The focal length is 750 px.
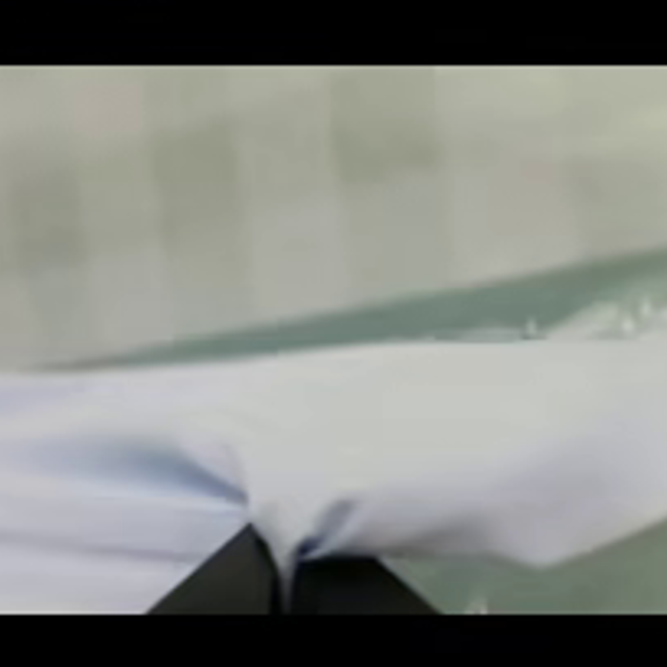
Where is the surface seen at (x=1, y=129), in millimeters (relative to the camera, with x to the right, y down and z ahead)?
(-151, -93, 339)

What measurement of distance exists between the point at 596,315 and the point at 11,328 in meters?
0.257

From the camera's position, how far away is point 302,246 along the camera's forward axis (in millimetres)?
293

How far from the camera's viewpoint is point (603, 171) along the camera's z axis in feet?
0.836

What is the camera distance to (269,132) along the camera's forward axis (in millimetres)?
294

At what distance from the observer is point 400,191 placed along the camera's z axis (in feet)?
0.913

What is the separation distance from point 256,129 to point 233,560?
19.2 centimetres

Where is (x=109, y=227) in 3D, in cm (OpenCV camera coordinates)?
(-9.7, -4.6, 32.3)

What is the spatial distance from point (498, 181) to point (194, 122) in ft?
0.406

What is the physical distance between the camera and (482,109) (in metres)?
0.267

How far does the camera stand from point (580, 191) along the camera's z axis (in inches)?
10.14

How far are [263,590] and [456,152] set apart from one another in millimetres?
180

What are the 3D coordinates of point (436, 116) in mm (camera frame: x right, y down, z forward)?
(36, -76, 272)

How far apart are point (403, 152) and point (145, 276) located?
0.121 m

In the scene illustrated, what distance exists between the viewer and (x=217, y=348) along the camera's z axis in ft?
1.015

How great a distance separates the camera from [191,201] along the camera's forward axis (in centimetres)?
30.8

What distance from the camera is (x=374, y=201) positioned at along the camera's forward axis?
0.282 metres
